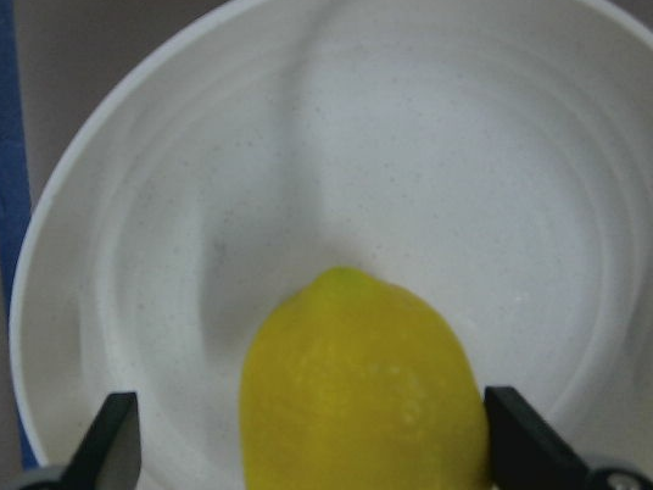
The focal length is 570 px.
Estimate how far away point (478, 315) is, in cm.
17.4
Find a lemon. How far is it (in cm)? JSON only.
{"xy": [361, 393], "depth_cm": 12.4}
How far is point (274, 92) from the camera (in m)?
0.148
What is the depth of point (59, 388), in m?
0.152
